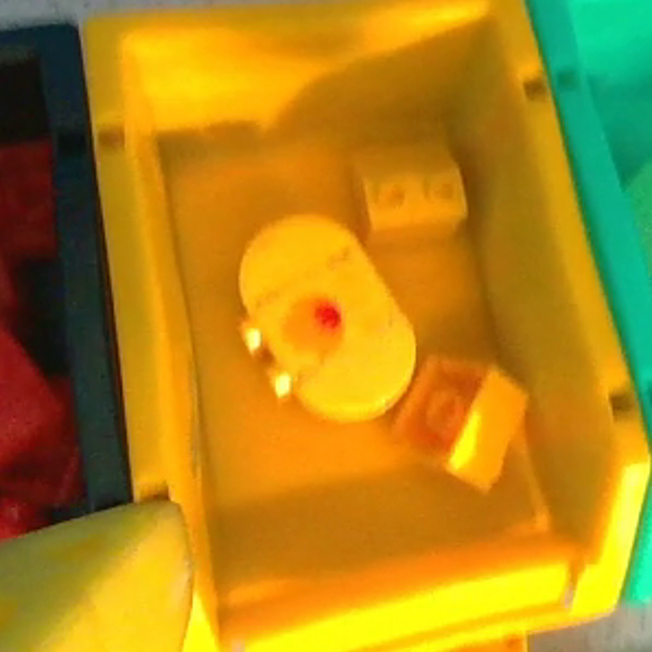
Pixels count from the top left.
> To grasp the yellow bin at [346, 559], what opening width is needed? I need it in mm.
The yellow bin at [346, 559] is roughly 120 millimetres across.
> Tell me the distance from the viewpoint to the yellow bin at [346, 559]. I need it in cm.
The camera sees the yellow bin at [346, 559] at a depth of 26.2 centimetres.
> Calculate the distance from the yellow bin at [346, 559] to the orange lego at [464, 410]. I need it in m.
The distance of the yellow bin at [346, 559] from the orange lego at [464, 410] is about 0.061 metres.
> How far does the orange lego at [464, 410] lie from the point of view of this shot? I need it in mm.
Relative to the camera, the orange lego at [464, 410] sits at a depth of 252 millimetres.
